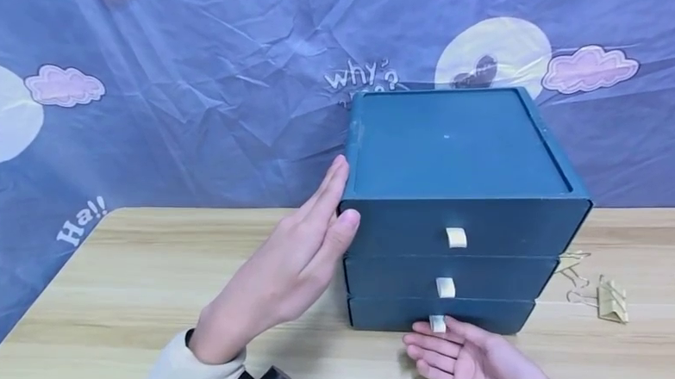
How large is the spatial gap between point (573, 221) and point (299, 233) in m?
0.208

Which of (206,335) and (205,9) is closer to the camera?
(206,335)

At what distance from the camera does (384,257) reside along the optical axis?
0.357m

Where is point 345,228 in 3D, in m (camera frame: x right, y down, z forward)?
(0.006, 0.032, 0.288)

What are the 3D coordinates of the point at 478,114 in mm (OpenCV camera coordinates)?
(138, -81, 404)

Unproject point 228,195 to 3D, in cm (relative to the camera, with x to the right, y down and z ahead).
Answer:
(-17.0, 1.2, 62.5)

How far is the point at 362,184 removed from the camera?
0.335 m

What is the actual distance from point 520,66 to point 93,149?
0.565 m

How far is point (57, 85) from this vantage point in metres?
0.509

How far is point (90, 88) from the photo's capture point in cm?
51.4

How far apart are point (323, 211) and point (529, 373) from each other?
0.247 metres

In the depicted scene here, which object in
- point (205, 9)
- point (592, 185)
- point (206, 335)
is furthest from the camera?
point (592, 185)

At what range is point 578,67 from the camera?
46.5 cm

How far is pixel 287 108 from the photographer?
528 mm

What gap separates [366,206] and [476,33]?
10.84 inches

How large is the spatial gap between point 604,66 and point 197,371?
522mm

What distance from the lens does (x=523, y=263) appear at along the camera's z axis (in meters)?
0.345

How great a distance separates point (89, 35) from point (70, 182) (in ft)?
0.800

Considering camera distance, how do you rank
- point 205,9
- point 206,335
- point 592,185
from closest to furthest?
point 206,335 < point 205,9 < point 592,185

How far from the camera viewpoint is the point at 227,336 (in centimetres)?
26.2

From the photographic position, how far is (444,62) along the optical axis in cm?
47.8

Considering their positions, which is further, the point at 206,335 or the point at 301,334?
the point at 301,334
